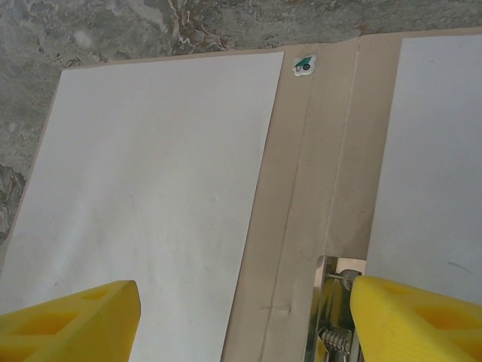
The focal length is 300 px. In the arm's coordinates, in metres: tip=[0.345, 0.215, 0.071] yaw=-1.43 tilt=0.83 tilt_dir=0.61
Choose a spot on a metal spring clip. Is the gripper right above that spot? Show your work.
Metal spring clip: at (335, 317)
Where the gripper would land: (293, 283)
Gap right in the image ≈ 0.018 m
Gap up in the image ≈ -0.013 m
Image right, in the arm's axes = (cos(yaw), sin(yaw)) = (cos(-1.43), sin(-1.43)) = (0.140, -0.990)
Image up, in the arm's axes = (-sin(yaw), cos(yaw)) = (0.990, 0.140)
Move = gap right * image right + gap up * image up = 0.018 * (0.140, -0.990) + (-0.013) * (0.990, 0.140) = (-0.010, -0.020) m
Goal = tip + move = (0.345, 0.215) + (-0.010, -0.020) = (0.335, 0.195) m
Distance to move = sqrt((-0.010)^2 + (-0.020)^2) = 0.022 m
Lined up (within 0.02 m)? 0.022 >= 0.02, so no
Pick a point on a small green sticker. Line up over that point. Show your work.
Small green sticker: at (303, 65)
Where the gripper would land: (293, 283)
Gap right in the image ≈ 0.016 m
Gap up in the image ≈ 0.110 m
Image right, in the arm's axes = (cos(yaw), sin(yaw)) = (cos(-1.43), sin(-1.43)) = (0.140, -0.990)
Image up, in the arm's axes = (-sin(yaw), cos(yaw)) = (0.990, 0.140)
Move = gap right * image right + gap up * image up = 0.016 * (0.140, -0.990) + 0.110 * (0.990, 0.140) = (0.111, 0.000) m
Goal = tip + move = (0.345, 0.215) + (0.111, 0.000) = (0.456, 0.215) m
Distance to move = sqrt(0.111^2 + 0.000^2) = 0.111 m
Lined up already (within 0.02 m)? 0.111 >= 0.02, so no
